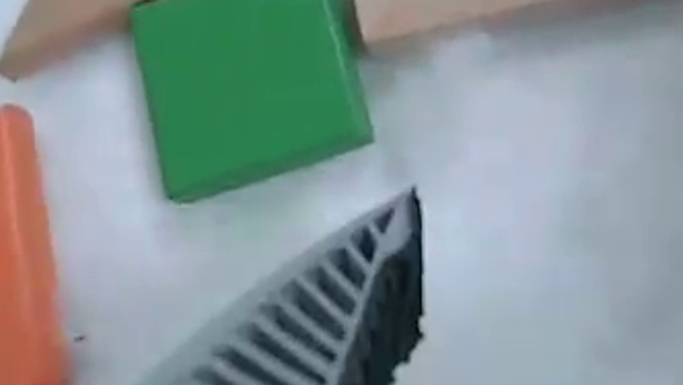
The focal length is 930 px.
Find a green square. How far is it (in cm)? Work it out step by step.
Location: (245, 58)
Edge pixels: (148, 107), (348, 44)
Apparent size = sqrt((348 - 148)^2 + (107 - 44)^2) = 210 px
True size ≈ 3.4 cm
Depth = focal length * true size / apparent size = 930 * 3.4 / 210 = 15.1 cm
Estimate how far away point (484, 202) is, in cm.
14.9
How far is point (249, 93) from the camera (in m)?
0.15
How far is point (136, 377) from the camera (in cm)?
14.9
